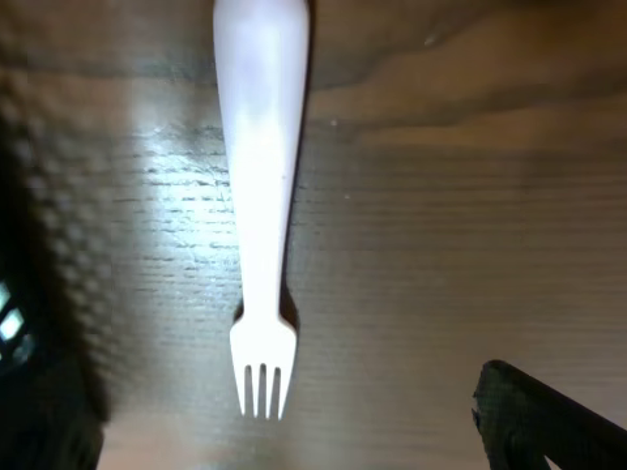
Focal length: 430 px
Input: If I'm looking through this camera, how far away is the spot at pixel (615, 350)?
Output: 169 mm.
Input: If I'm looking through this camera, how far away is the spot at pixel (45, 112)?
Output: 112 mm.
Input: If I'm looking through this camera, how far away is the spot at pixel (436, 240)?
Output: 138 mm.
